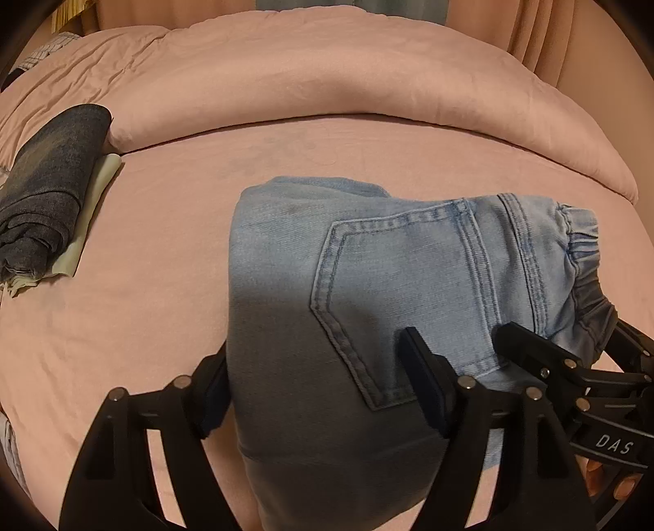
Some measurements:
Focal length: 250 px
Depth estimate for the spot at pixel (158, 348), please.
Roughly 13.0 cm
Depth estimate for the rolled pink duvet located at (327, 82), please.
Roughly 21.3 cm
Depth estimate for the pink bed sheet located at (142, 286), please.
Roughly 15.2 cm
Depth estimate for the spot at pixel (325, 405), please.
Roughly 9.5 cm
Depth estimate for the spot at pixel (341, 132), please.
Roughly 24.1 cm
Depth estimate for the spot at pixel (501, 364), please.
Roughly 10.6 cm
